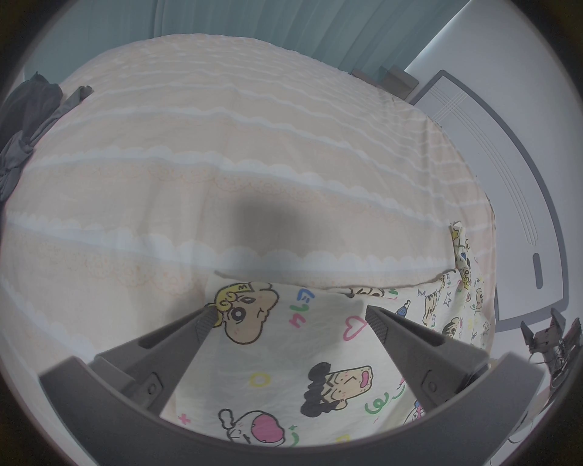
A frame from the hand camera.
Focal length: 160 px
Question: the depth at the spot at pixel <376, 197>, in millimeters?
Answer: approximately 172 millimeters

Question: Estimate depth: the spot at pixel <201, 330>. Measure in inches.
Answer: approximately 2.6 inches

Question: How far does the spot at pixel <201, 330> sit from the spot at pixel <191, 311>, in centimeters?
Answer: approximately 1.4 centimeters

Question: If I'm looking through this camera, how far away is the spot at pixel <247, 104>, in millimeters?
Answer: approximately 162 millimeters

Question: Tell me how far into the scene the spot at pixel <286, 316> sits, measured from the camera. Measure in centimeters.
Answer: approximately 9.1 centimeters

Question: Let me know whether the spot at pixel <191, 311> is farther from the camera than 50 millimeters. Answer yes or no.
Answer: yes

